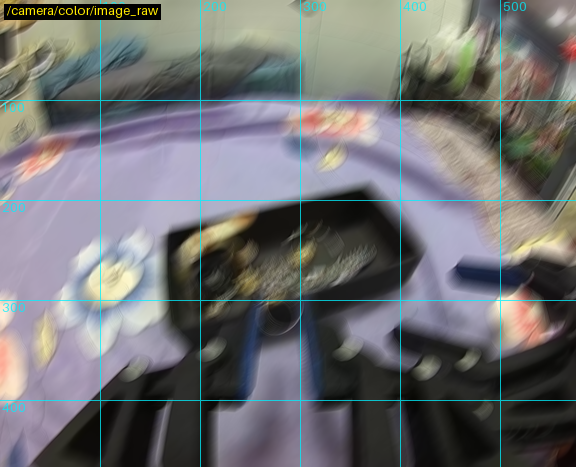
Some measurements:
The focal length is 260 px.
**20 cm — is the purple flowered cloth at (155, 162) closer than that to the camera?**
No.

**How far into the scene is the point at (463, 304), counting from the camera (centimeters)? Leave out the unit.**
18.9

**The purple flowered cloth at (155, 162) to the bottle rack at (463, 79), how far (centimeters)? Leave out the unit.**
95.6

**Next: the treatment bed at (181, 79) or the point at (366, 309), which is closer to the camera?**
point at (366, 309)

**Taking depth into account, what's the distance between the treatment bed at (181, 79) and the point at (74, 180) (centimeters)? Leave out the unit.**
57.4

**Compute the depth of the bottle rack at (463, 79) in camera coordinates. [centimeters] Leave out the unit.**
61.9

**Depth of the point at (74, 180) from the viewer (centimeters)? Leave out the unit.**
30.8

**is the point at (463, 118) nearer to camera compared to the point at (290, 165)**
No.

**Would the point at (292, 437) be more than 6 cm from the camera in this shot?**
Yes.

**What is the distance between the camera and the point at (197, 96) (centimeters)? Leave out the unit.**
74.1

